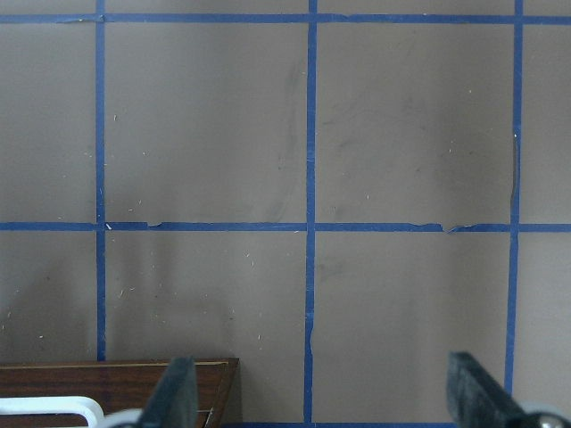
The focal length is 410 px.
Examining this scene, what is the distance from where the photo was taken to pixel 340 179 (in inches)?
18.89

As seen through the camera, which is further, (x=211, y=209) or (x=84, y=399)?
(x=211, y=209)

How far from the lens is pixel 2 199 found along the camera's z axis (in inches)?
18.86

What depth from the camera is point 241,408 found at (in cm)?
49.1

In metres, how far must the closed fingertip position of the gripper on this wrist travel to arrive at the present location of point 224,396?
0.270

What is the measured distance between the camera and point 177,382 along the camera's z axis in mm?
126

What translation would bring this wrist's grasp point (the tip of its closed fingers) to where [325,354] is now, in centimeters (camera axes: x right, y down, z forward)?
(3.3, 10.7, 32.9)

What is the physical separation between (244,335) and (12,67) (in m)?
0.409

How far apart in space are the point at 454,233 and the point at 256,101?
27.6cm

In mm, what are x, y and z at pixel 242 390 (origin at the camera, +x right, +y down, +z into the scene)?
(-53, 207, 490)

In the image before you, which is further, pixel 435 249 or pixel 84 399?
pixel 435 249

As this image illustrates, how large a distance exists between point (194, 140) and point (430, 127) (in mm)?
273

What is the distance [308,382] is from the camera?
490 mm

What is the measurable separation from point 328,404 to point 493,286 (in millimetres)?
239

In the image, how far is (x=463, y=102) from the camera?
0.476 metres

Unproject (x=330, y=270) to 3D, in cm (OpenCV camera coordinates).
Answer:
(5.1, 6.5, 48.5)

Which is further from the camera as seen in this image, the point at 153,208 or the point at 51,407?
the point at 153,208

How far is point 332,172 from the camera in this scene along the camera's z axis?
47.9 cm

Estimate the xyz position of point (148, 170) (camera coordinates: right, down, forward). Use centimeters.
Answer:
(-15.9, -5.1, 47.8)

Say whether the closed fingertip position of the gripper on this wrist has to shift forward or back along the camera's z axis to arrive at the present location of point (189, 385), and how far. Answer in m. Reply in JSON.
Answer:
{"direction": "back", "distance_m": 0.025}

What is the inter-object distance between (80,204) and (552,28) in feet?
1.903

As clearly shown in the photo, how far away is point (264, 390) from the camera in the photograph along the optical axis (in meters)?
0.491

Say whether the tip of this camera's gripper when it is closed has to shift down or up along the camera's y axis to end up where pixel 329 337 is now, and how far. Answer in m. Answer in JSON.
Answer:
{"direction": "down", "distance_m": 0.086}

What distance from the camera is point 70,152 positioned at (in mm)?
477

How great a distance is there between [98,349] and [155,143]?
0.825 ft
